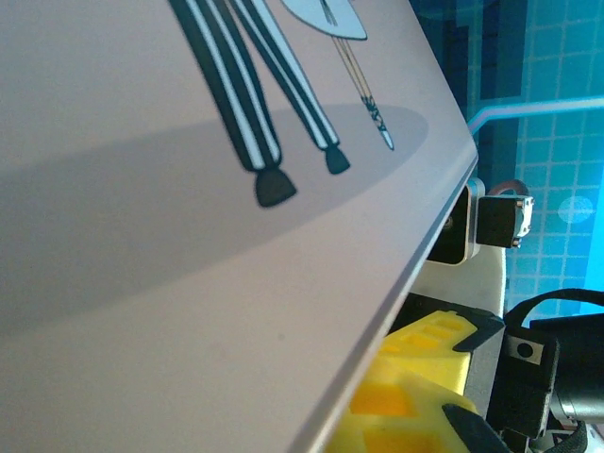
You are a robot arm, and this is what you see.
How far off is the spot at (510, 80) from whoever took this picture?
about 50.9 cm
From the camera's point of view, which is nearer: the spot at (142, 159) or the spot at (457, 285)?
the spot at (142, 159)
dist the spot at (562, 131) to the spot at (142, 159)?
about 62.2 cm
Camera-to-spot at (482, 203) range?
about 17.2 cm
